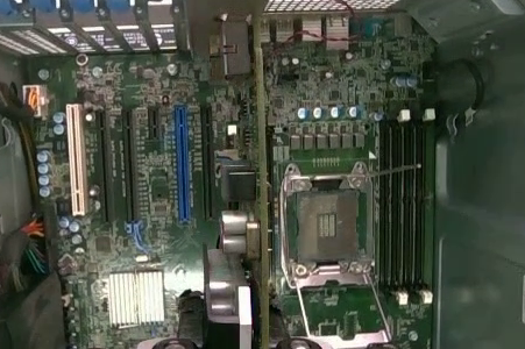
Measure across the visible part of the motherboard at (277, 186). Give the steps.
Real size ≈ 31.6 cm
Endpoints: (40, 186), (432, 186)
Size in the image = 432 - 40 = 392 px
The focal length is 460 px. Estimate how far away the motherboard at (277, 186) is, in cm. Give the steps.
Depth = focal length · real size / size in the image = 460 · 31.6 / 392 = 37.1 cm
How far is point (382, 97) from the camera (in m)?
0.367
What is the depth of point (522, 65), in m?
0.265
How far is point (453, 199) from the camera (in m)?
0.354
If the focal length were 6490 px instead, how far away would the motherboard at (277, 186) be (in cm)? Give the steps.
Depth = focal length · real size / size in the image = 6490 · 31.6 / 392 = 523.2 cm
